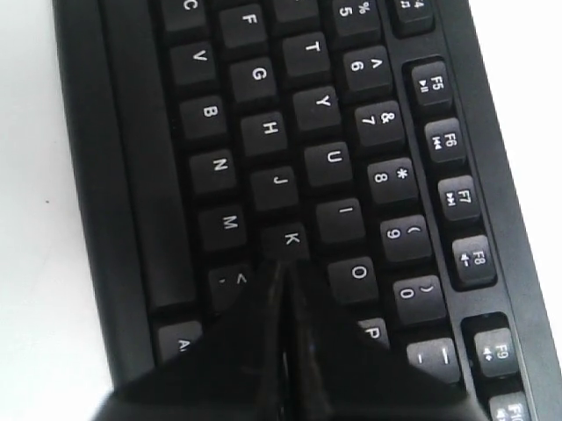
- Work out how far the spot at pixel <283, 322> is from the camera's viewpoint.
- 9.8 centimetres
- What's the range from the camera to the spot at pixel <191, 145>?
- 14.5 centimetres
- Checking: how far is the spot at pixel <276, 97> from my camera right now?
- 14.5 centimetres
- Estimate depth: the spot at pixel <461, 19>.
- 14.6 centimetres
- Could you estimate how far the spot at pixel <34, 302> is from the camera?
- 16.0 centimetres
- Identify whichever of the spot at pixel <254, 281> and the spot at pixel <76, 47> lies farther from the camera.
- The spot at pixel <76, 47>
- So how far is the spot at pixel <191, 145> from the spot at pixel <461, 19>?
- 9.9 centimetres
